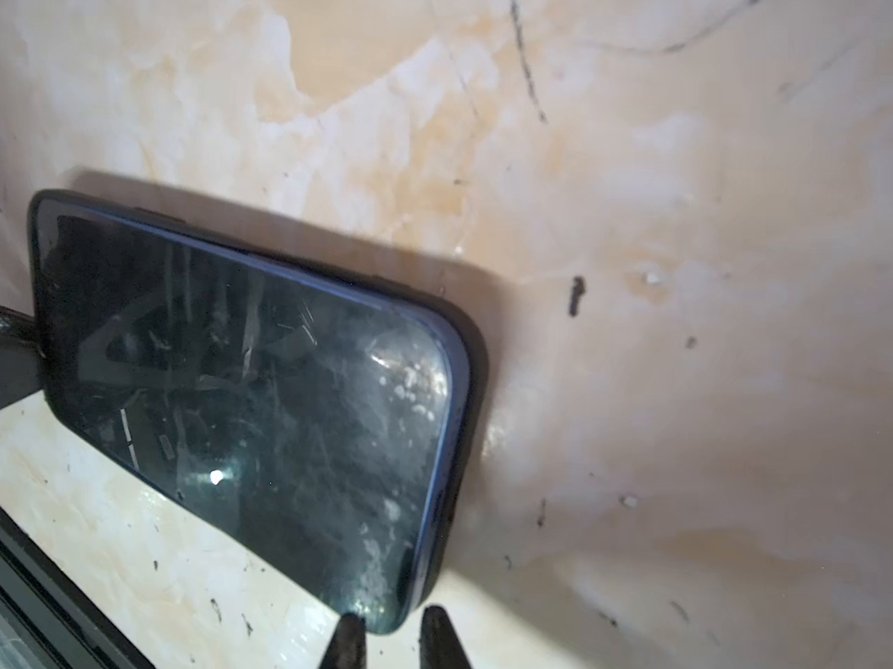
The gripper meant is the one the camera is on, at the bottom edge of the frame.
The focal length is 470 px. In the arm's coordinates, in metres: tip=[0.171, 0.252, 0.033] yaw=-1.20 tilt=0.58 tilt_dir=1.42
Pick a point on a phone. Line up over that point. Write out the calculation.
Phone: pixel (272, 383)
Where the gripper would land: (404, 606)
Error right in the image ≈ -0.032 m
Error up in the image ≈ 0.044 m
Image right, in the arm's axes = (cos(yaw), sin(yaw)) = (cos(-1.20), sin(-1.20)) = (0.362, -0.932)
Image up, in the arm's axes = (-sin(yaw), cos(yaw)) = (0.932, 0.362)
Move = error right × image right + error up × image up = -0.032 × (0.362, -0.932) + 0.044 × (0.932, 0.362) = (0.029, 0.046) m
Target = tip + move = (0.171, 0.252) + (0.029, 0.046) = (0.200, 0.298) m
Length of the move = √(0.029² + 0.046²) = 0.054 m
Lined up before the move (within 0.02 m)? 0.054 ≥ 0.02, so no
